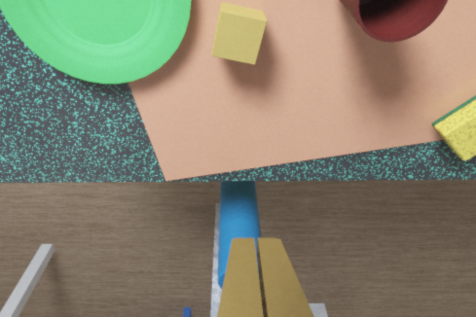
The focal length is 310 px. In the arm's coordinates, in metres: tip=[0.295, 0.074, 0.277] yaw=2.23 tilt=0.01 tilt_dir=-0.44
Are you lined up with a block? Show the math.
Block: pixel (238, 33)
Spot straight below the gripper: (236, 31)
Offset right in the picture: about 0.003 m
Offset up in the picture: about -0.001 m
Picture right, in the arm's axes = (cos(yaw), sin(yaw)) = (cos(2.23), sin(2.23)) = (-0.612, 0.790)
Picture up, in the arm's axes = (-sin(yaw), cos(yaw)) = (-0.790, -0.612)
Move = offset right * picture right + offset up * picture up = 0.003 * (-0.612, 0.790) + (-0.001) * (-0.790, -0.612) = (-0.001, 0.003) m
New position = tip + move = (0.295, 0.074) + (-0.001, 0.003) = (0.294, 0.077) m
Length of the move = sqrt((-0.001)^2 + 0.003^2) = 0.003 m
Lined up (within 0.02 m)? 0.003 < 0.02, so yes
